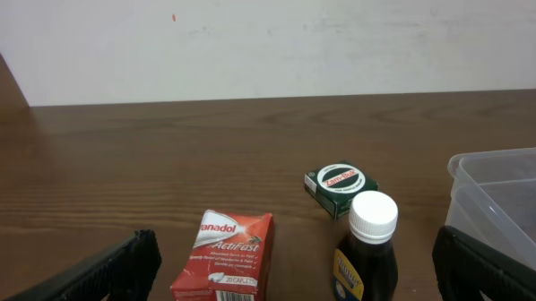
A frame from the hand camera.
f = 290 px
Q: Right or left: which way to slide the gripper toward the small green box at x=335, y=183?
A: right
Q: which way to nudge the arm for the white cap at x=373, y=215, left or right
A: right
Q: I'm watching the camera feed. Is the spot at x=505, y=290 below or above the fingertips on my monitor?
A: below
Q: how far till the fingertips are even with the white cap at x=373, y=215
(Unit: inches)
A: 2.8 in
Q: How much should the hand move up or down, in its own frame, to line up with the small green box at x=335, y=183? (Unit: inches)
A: down: 4.8 in
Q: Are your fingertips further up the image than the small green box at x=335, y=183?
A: no
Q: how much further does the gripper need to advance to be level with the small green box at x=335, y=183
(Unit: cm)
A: 21.3 cm
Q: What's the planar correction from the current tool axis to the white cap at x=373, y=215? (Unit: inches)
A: right: 2.1 in, down: 2.0 in
